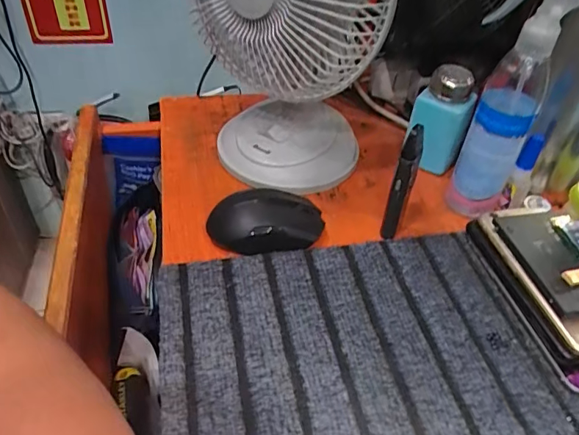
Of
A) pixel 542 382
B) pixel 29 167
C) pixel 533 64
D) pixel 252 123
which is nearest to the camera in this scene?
pixel 542 382

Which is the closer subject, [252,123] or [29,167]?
[252,123]

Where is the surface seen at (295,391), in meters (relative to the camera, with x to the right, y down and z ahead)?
(0.004, 0.118, 0.320)

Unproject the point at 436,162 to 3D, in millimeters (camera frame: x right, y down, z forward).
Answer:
(158, -59, 510)

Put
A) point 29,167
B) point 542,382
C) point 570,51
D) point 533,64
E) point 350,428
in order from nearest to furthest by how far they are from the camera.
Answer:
1. point 350,428
2. point 542,382
3. point 533,64
4. point 570,51
5. point 29,167

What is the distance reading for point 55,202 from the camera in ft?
4.914

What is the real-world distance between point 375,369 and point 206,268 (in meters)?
0.158

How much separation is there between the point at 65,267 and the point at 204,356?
6.01 inches

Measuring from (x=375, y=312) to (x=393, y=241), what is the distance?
85mm

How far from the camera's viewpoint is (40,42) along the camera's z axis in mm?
1406

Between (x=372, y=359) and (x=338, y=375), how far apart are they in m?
0.029

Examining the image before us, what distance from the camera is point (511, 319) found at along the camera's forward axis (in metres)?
0.375

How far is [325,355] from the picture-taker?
0.341 m

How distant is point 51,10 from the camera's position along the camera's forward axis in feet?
4.661

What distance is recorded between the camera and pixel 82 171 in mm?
509

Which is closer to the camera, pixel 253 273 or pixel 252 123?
pixel 253 273

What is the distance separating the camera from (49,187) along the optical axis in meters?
1.437

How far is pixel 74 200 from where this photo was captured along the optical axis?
0.468 m

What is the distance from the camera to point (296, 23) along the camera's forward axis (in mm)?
398

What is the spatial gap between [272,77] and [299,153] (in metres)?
0.082

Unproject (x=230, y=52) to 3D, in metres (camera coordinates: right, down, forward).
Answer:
(-0.059, -0.165, 0.473)

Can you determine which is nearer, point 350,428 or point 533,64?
point 350,428
